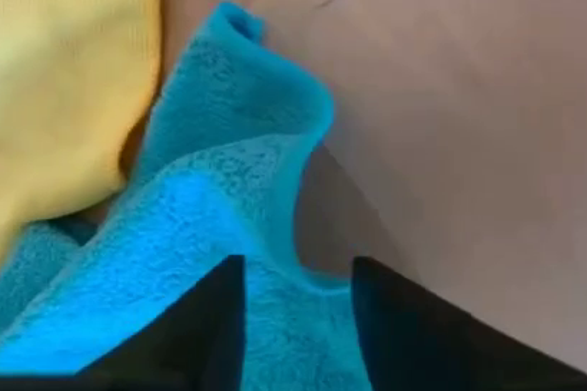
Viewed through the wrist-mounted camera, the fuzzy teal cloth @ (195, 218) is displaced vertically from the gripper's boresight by 0.2 inches up.
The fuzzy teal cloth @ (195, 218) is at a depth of 5.3 inches.
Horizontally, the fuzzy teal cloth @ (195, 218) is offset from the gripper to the left.
